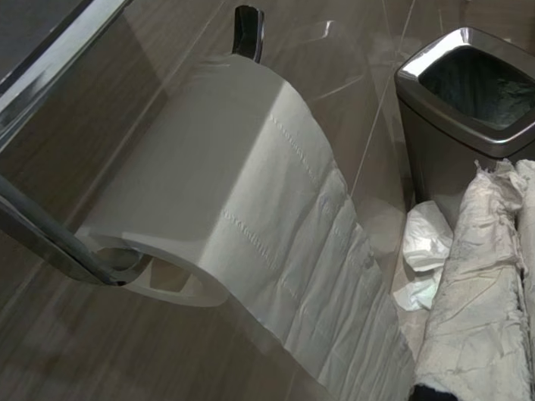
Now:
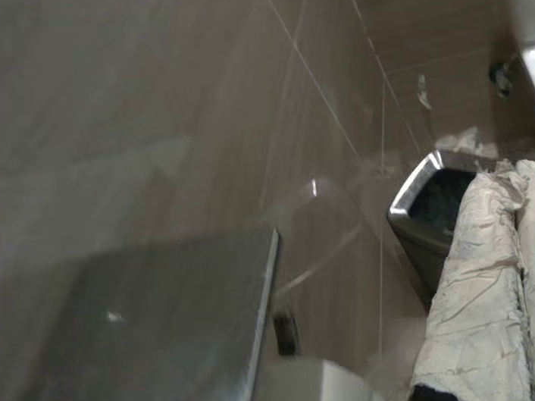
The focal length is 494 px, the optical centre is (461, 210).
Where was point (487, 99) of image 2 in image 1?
[532, 6]
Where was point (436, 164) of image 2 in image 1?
[461, 41]
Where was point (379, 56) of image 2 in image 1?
out of view
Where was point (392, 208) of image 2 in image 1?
[402, 68]
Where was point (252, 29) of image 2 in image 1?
out of view
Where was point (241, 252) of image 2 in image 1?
out of view
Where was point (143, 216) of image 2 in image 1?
out of view
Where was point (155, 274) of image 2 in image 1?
out of view
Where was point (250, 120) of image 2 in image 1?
out of view
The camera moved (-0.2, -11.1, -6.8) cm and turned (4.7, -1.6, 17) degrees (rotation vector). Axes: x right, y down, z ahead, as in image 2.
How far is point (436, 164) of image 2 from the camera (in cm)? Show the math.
Match in image 1: (461, 41)
Lens distortion: small
With the camera's turn undone = (461, 41) rotated by (-4.7, 1.6, -17) degrees = (432, 90)
Parallax in y = 90 − 164 = -74 px
Pixels from centre = 90 − 210 = -120 px
Depth = (focal length × move down − pixels from centre × move ahead) / parallax = (494 × (-11.1) − (-120) × (-6.8)) / (-74) = (-5483.4 − 816) / (-74) = -6299.4 / (-74) = 85.1 cm
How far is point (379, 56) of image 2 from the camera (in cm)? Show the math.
Match in image 1: out of view, so can't triangulate
Depth ≈ 103.3 cm
